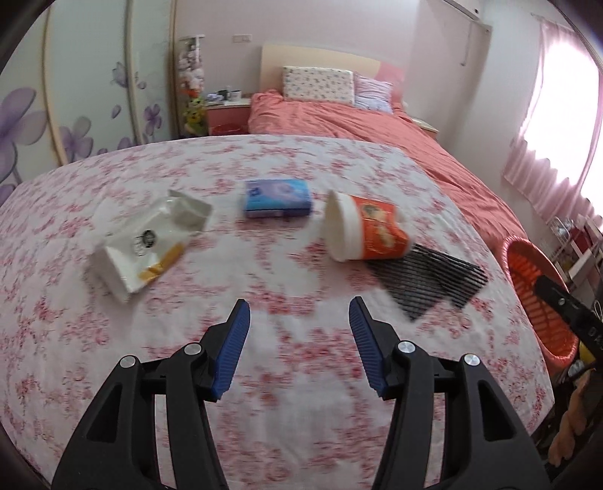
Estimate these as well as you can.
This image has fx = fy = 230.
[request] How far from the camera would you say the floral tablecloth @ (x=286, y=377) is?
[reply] The camera is separated from the floral tablecloth @ (x=286, y=377) by 13.7 centimetres.
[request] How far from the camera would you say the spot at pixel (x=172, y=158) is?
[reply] The camera is separated from the spot at pixel (x=172, y=158) by 33.5 centimetres.
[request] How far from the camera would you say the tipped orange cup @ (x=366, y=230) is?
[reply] The camera is separated from the tipped orange cup @ (x=366, y=230) by 19.1 centimetres.
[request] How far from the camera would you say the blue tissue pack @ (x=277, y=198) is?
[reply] The camera is separated from the blue tissue pack @ (x=277, y=198) by 23.9 centimetres.
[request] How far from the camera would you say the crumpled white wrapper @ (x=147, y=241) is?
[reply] The camera is separated from the crumpled white wrapper @ (x=147, y=241) by 17.9 centimetres.
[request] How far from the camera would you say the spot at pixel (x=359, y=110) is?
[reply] The camera is separated from the spot at pixel (x=359, y=110) by 178.0 centimetres.
